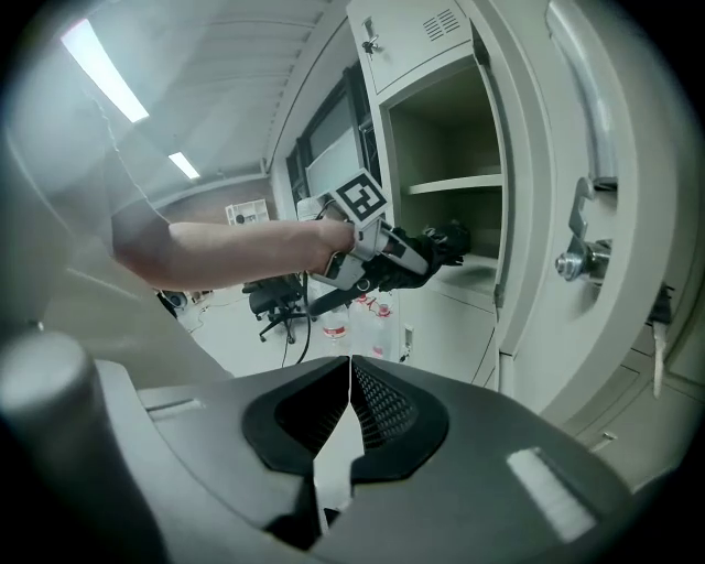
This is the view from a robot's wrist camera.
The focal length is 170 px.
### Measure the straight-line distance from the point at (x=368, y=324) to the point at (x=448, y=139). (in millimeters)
1149 millimeters.

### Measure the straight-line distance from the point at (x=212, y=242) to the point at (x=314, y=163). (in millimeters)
2729 millimeters.

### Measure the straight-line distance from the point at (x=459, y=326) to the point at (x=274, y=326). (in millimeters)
1984 millimeters.

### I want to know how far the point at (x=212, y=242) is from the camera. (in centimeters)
17.7 centimeters.

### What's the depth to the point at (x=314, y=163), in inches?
89.0 inches.

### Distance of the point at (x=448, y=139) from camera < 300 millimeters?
No.

